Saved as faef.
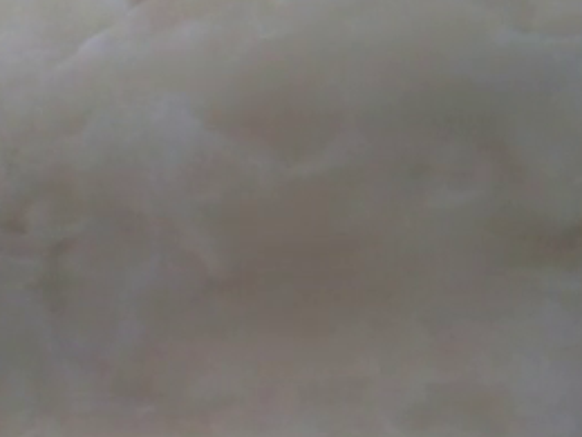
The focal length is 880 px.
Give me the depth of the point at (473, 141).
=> That's 0.208 m.
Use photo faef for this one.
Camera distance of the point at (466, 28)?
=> Roughly 0.219 m.
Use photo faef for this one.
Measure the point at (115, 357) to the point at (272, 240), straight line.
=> Straight line: 0.052 m.
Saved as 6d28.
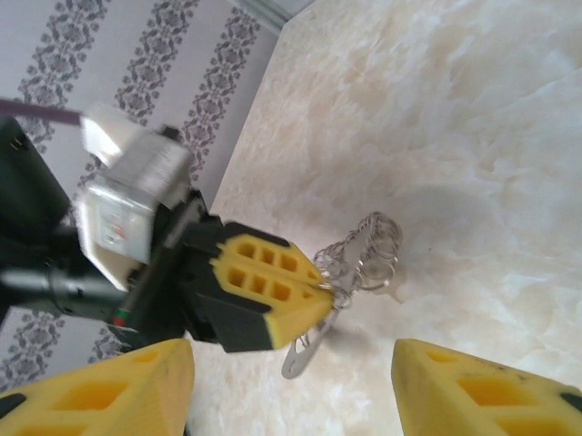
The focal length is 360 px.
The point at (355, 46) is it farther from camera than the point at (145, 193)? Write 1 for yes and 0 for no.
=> 1
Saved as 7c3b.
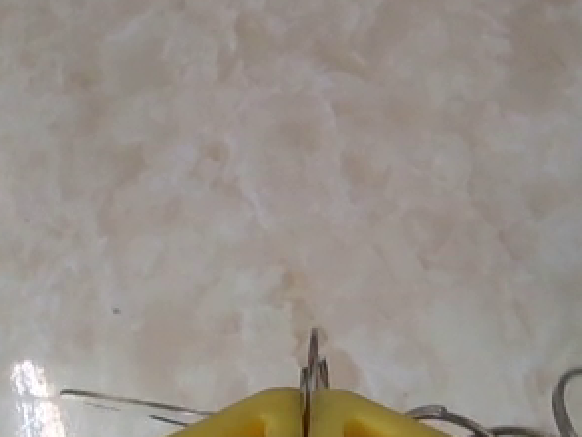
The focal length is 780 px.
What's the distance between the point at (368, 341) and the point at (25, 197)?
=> It's about 0.237 m.
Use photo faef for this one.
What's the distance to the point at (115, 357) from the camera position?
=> I'd say 0.227 m.
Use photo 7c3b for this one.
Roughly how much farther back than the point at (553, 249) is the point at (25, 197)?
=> 0.080 m, approximately.
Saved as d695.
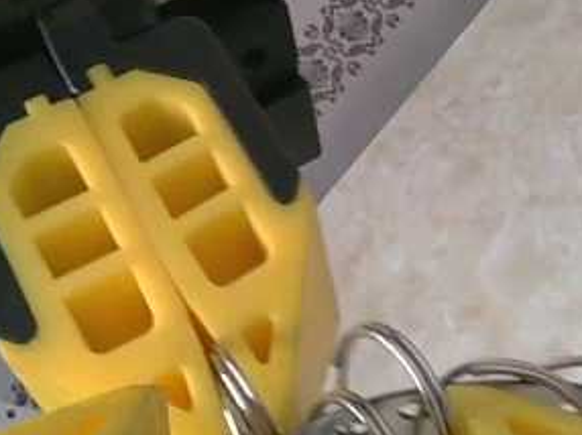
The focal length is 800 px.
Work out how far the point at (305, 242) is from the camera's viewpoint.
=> Somewhere near 0.123 m.
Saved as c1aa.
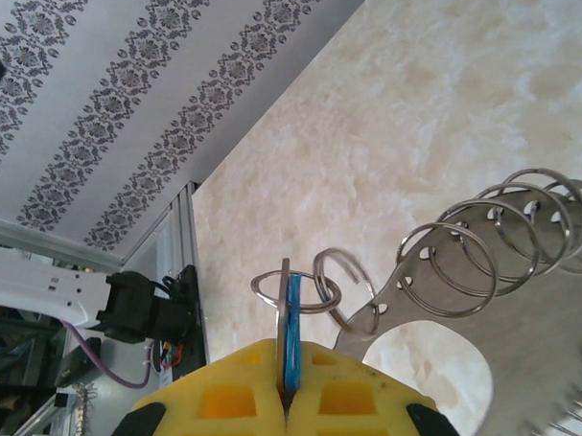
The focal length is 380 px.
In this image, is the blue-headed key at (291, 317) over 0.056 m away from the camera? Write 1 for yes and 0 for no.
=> 1
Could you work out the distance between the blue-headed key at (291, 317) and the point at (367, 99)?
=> They're about 0.462 m apart.
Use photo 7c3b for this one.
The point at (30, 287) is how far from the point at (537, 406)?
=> My estimate is 0.294 m.
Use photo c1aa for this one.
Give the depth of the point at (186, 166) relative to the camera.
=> About 0.767 m.
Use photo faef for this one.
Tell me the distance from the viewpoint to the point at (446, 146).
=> Roughly 0.210 m.
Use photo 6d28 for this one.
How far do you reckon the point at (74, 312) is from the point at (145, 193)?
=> They're about 0.118 m apart.
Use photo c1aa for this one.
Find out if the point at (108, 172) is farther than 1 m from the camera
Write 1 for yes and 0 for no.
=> 0
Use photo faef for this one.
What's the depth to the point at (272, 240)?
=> Roughly 0.220 m.
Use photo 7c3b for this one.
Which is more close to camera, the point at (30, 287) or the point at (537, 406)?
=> The point at (537, 406) is closest.
